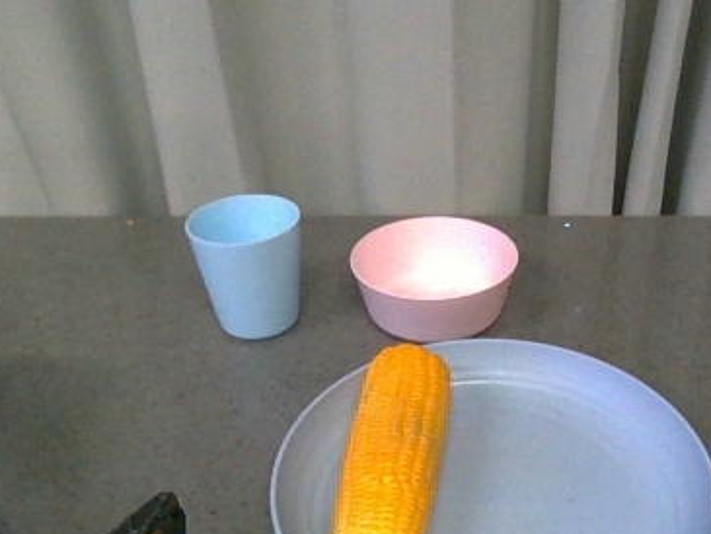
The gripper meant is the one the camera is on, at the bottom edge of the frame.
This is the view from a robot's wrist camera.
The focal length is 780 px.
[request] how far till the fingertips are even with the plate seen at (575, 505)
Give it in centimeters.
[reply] approx. 23.3cm
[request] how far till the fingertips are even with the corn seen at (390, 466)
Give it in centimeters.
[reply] approx. 21.8cm
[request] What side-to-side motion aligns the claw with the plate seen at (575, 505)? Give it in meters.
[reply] right: 0.063m
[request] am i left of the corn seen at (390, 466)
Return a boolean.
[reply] false
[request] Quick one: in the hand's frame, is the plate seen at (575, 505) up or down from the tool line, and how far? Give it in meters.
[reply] down: 0.212m
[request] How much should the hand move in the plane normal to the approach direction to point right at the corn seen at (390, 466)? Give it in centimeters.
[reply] left: 3.2cm / down: 17.3cm
